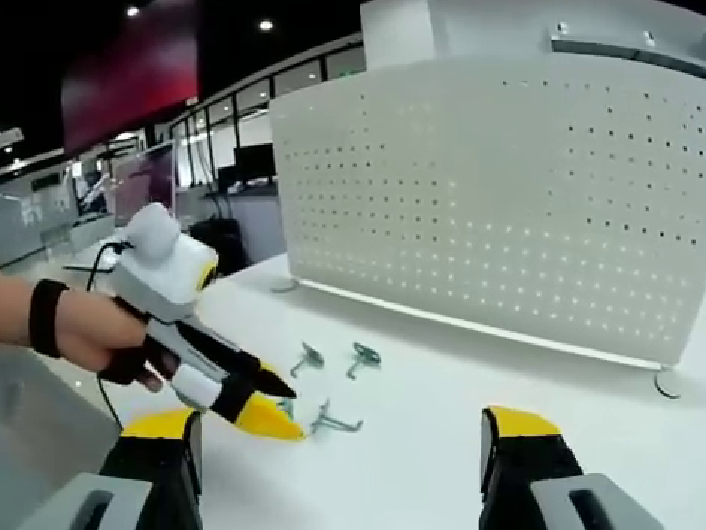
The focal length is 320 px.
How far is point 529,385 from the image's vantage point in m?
0.307

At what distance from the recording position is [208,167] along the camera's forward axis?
209.66 inches

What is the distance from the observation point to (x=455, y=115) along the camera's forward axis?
0.348m

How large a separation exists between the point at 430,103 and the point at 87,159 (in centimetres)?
616.2

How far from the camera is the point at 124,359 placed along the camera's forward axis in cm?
19.5

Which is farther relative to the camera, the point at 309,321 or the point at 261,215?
the point at 261,215

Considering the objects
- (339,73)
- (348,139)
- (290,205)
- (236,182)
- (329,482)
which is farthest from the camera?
(339,73)

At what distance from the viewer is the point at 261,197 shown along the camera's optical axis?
2.354 meters

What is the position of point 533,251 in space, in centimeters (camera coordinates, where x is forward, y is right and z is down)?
(34.6, 22.4, -1.7)

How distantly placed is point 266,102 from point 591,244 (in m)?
4.993

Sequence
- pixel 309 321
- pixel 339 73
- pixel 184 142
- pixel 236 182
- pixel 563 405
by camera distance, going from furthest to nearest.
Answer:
pixel 184 142 > pixel 339 73 > pixel 236 182 > pixel 309 321 > pixel 563 405

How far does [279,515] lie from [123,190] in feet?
3.306

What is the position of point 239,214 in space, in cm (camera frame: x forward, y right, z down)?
(254.2, -96.3, -43.4)

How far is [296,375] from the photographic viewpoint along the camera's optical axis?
0.370 metres

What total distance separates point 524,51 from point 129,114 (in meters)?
2.752

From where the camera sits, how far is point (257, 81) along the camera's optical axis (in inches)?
168.56

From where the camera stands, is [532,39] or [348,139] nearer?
[348,139]

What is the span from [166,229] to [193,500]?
0.590 feet

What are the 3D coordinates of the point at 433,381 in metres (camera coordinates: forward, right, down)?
(0.341, 0.094, 0.135)

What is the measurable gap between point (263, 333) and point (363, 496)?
31.0 centimetres

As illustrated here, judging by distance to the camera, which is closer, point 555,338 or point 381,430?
point 381,430

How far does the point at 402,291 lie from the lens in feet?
1.619

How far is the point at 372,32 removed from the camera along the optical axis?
2.359 m
